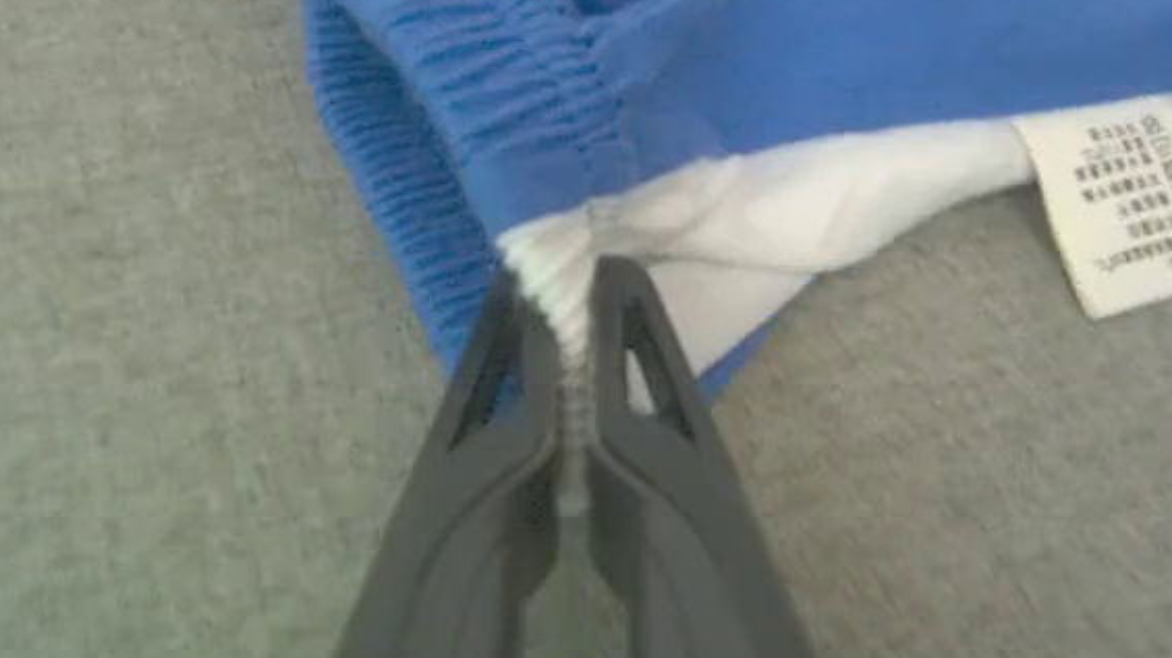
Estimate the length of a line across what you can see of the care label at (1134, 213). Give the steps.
Actual size ≈ 2.8 cm
Opposite edges: (1099, 108), (1164, 299)
Size in the image = √((1164 - 1099)² + (299 - 108)²) = 202 px
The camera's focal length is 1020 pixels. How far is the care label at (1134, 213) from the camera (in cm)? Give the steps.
Distance from the camera = focal length · actual size / size in the image = 1020 · 2.8 / 202 = 14.1 cm
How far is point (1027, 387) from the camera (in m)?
0.13
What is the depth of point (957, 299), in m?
0.14
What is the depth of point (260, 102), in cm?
13.8
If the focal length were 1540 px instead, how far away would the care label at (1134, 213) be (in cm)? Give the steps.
Distance from the camera = focal length · actual size / size in the image = 1540 · 2.8 / 202 = 21.3 cm
